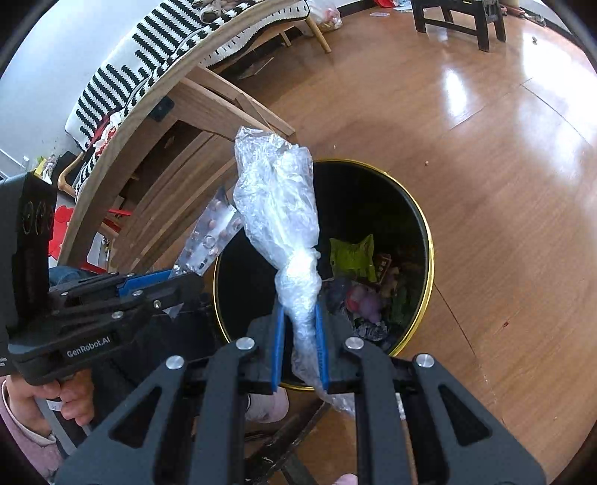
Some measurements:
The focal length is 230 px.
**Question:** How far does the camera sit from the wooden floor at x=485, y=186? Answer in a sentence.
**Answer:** The z-distance from the camera to the wooden floor at x=485, y=186 is 14.9 inches.

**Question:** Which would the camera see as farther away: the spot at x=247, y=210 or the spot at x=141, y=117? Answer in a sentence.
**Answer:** Given the spot at x=247, y=210 and the spot at x=141, y=117, the farther one from the lens is the spot at x=141, y=117.

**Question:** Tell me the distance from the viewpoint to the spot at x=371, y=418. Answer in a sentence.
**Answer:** The range from the camera to the spot at x=371, y=418 is 1.7 inches.

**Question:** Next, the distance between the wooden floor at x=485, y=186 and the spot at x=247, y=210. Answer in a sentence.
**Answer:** The vector from the wooden floor at x=485, y=186 to the spot at x=247, y=210 has a length of 20.7 inches.

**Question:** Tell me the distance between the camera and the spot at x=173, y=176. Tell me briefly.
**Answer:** The spot at x=173, y=176 sits 22.7 inches from the camera.

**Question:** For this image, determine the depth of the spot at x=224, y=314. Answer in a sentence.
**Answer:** From where the picture was taken, the spot at x=224, y=314 is about 9.9 inches away.

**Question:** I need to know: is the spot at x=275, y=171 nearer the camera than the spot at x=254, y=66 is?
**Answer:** Yes

